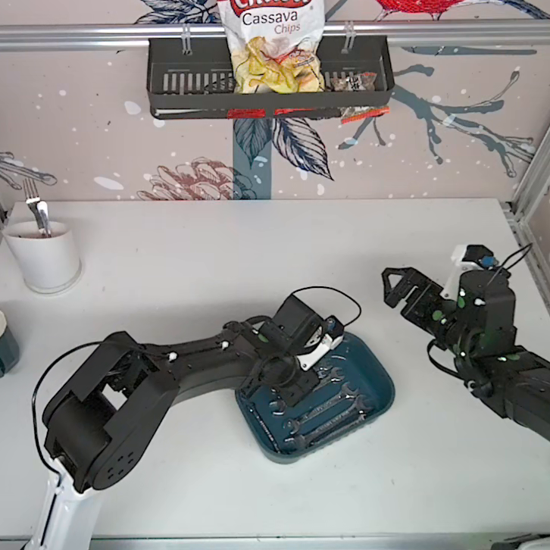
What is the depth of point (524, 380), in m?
0.615
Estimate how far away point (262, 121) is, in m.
1.140
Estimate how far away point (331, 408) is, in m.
0.932
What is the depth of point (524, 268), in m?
1.136
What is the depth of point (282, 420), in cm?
91.5
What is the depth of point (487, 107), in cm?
112.0
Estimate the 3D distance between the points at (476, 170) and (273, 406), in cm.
71.6
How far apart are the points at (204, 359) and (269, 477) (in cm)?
36.2
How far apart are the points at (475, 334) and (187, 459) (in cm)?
48.1
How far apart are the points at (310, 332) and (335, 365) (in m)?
0.219
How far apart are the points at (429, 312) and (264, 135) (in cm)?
54.5
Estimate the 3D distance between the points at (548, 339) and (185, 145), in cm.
80.6
